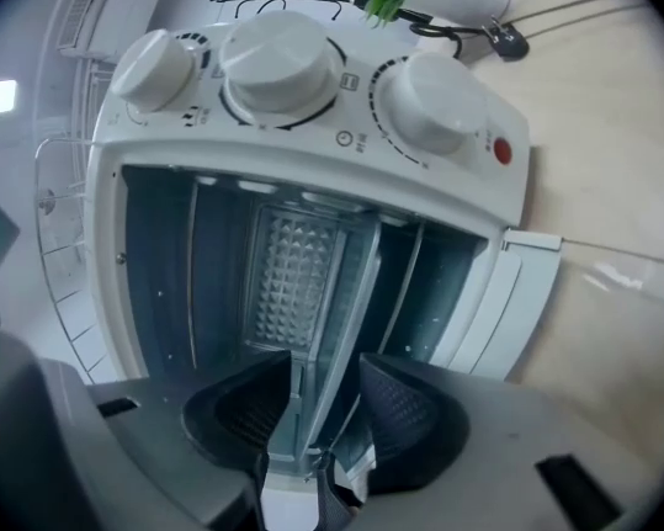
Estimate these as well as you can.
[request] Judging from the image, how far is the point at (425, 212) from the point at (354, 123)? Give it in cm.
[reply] 4.9 centimeters
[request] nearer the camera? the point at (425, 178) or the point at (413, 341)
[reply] the point at (425, 178)
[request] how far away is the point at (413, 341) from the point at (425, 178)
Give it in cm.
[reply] 13.2 centimeters
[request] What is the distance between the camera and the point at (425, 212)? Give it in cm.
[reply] 7.8 centimeters
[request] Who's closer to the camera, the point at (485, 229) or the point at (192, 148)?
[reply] the point at (192, 148)
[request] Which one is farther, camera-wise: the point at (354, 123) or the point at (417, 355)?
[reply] the point at (417, 355)
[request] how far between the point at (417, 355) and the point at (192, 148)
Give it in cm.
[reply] 19.6 centimeters
